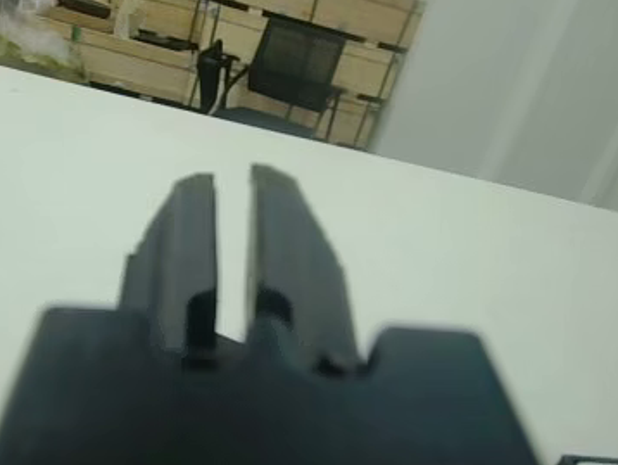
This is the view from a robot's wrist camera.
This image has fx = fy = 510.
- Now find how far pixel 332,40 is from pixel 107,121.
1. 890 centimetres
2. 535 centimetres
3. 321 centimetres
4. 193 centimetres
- 4
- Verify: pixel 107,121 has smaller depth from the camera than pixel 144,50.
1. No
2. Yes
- 2
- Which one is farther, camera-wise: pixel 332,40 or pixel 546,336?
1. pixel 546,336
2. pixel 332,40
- 2
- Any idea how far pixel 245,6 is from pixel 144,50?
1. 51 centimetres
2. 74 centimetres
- 1
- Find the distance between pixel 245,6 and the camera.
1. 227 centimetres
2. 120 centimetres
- 1
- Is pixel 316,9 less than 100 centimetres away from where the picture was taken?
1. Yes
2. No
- 2
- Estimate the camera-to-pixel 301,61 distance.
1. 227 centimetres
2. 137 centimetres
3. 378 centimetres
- 1
